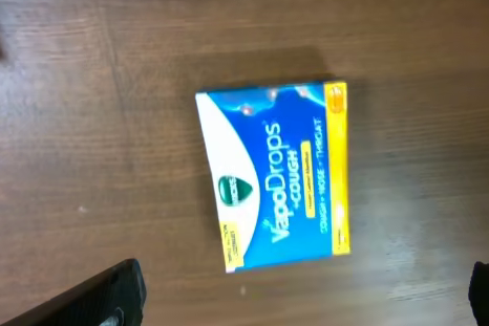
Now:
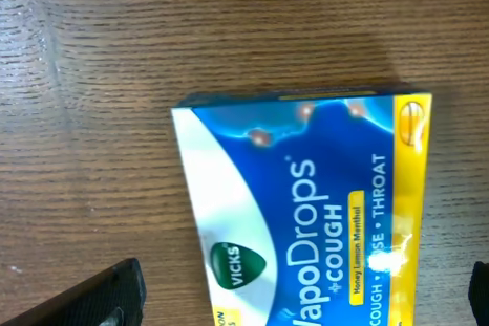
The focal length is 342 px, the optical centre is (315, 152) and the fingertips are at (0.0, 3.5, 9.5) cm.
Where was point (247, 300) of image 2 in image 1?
[241, 215]
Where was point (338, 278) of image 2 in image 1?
[298, 198]
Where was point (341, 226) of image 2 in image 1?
[298, 165]
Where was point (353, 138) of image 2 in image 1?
[301, 110]
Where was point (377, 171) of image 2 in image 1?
[317, 129]
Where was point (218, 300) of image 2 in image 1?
[223, 216]
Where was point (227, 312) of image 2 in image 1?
[229, 224]
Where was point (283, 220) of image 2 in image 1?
[262, 161]
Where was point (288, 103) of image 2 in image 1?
[263, 89]
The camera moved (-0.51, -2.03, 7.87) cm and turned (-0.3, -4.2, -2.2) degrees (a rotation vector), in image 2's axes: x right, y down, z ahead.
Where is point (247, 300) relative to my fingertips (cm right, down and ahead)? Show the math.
In image 1: (241, 215)
Lens distortion: small
With the camera's turn undone = (241, 215) rotated by (0.3, 4.2, 2.2) degrees = (265, 210)
Disparity in y = 210 - 300 = -90 px
Pixels from centre = 210 - 152 = 58 px
Depth = (focal length * move down - pixels from centre * move ahead) / disparity = (342 * (-2.03) - 58 * 7.87) / (-90) = (-694.26 - 456.46) / (-90) = -1150.72 / (-90) = 12.8 cm
Right of the camera = (x - centre x) * depth / focal length = (247 - 315) * 12.8 / 342 = -2.5 cm
Down from the camera = (y - centre y) * depth / focal length = (300 - 152) * 12.8 / 342 = 5.5 cm
Offset = (right, down, depth) - fingertips = (-2.5, 5.5, 12.8) - (0.0, 3.5, 9.5) = (-2.5, 2.0, 3.3) cm
Between the fingers? no
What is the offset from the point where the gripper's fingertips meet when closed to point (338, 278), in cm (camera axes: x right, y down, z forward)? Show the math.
In image 1: (298, 198)
Lens distortion: small
With the camera's turn undone = (298, 198) rotated by (0.3, 4.2, 2.2) degrees = (321, 196)
Disparity in y = 196 - 278 = -82 px
Pixels from centre = 196 - 152 = 44 px
Depth = (focal length * move down - pixels from centre * move ahead) / disparity = (342 * (-2.03) - 44 * 7.87) / (-82) = (-694.26 - 346.28) / (-82) = -1040.54 / (-82) = 12.7 cm
Right of the camera = (x - centre x) * depth / focal length = (338 - 315) * 12.7 / 342 = 0.9 cm
Down from the camera = (y - centre y) * depth / focal length = (278 - 152) * 12.7 / 342 = 4.7 cm
Offset = (right, down, depth) - fingertips = (0.9, 4.7, 12.7) - (0.0, 3.5, 9.5) = (0.9, 1.2, 3.2) cm
Between the fingers? no
